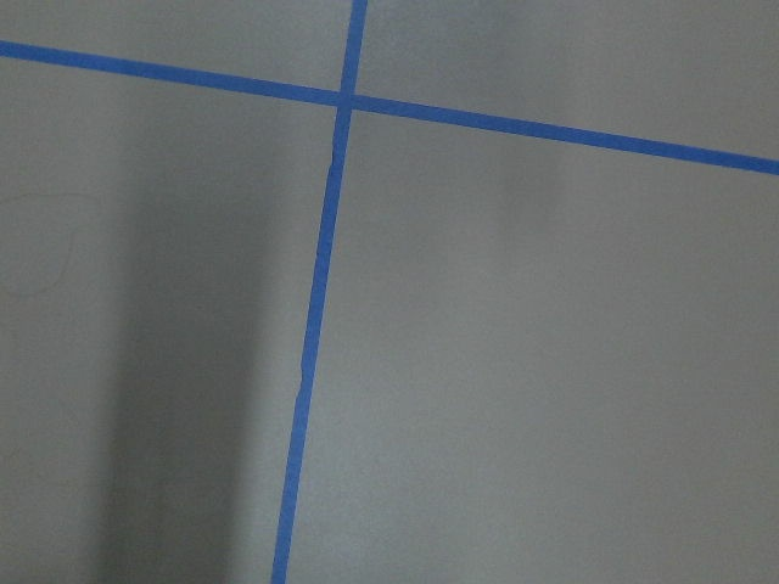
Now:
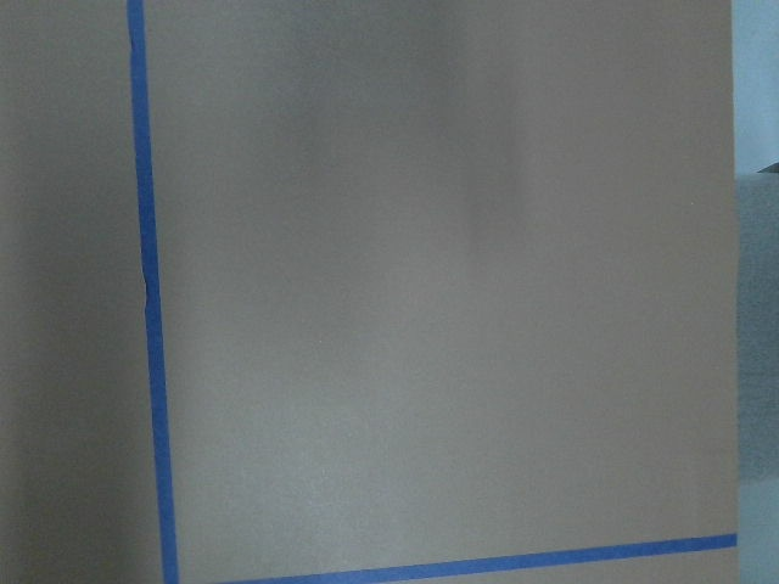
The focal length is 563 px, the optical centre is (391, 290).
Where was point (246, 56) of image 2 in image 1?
[432, 184]
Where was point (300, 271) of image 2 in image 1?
[442, 389]
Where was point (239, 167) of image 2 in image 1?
[406, 283]
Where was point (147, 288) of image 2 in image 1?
[302, 380]
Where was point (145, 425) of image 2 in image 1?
[274, 505]
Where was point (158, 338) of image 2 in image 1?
[302, 428]
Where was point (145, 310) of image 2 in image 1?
[295, 400]
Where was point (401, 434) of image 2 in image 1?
[506, 559]
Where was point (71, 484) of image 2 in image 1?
[195, 548]
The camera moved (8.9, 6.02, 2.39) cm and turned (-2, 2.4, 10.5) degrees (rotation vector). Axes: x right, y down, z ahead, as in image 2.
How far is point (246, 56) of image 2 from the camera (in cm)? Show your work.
Match in image 1: (432, 184)
Lens distortion: small
Corrected for the turn = (432, 184) rotated by (2, -2.4, -10.5) degrees = (387, 160)
Disparity in x = 387 − 246 = 141 px
Pixels from centre = 387 − 391 = -4 px
Depth = (focal length × move right − pixels from centre × move ahead) ÷ disparity = (563 × 8.9 − (-4) × 2.39) ÷ 141 = (5010.7 − (-9.56)) ÷ 141 = 5020.26 ÷ 141 = 35.6 cm
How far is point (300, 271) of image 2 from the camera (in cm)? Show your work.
Match in image 1: (442, 389)
Lens distortion: small
Corrected for the turn = (442, 389) rotated by (2, -2.4, -10.5) degrees = (433, 360)
Disparity in x = 433 − 300 = 133 px
Pixels from centre = 433 − 391 = 42 px
Depth = (focal length × move right − pixels from centre × move ahead) ÷ disparity = (563 × 8.9 − 42 × 2.39) ÷ 133 = (5010.7 − 100.38) ÷ 133 = 4910.32 ÷ 133 = 36.9 cm
